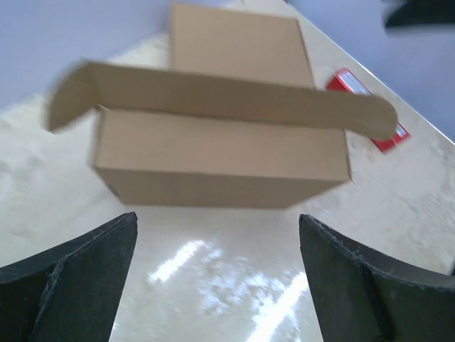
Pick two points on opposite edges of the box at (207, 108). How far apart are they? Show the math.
Physical size ≈ 33.7 cm
Edges: (49, 105), (395, 113)
Apparent size = sqrt((395 - 49)^2 + (113 - 105)^2) = 346 px
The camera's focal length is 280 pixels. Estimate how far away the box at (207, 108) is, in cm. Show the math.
Depth = focal length * physical size / apparent size = 280 * 33.7 / 346 = 27.3 cm
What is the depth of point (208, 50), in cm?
48.7
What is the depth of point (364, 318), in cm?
7.7
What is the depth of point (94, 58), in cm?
49.2
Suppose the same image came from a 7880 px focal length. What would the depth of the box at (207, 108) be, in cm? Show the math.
Depth = focal length * physical size / apparent size = 7880 * 33.7 / 346 = 767.5 cm
